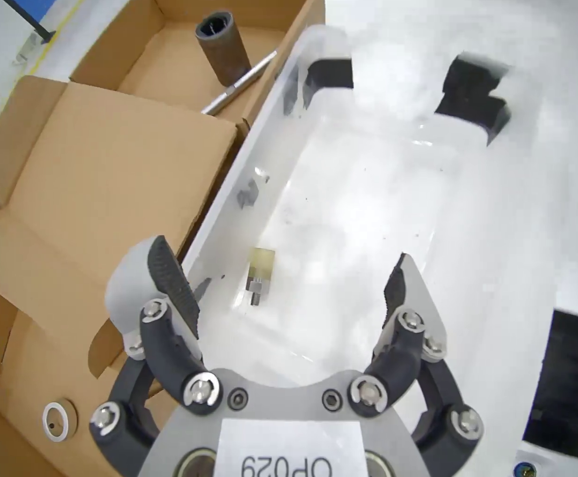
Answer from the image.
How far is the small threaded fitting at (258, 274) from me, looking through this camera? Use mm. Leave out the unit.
225
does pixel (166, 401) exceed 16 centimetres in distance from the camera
yes
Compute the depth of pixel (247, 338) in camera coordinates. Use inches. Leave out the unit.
9.1
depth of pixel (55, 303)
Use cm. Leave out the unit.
20.7
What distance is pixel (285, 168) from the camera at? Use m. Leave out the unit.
0.254
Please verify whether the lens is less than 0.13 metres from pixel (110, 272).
no
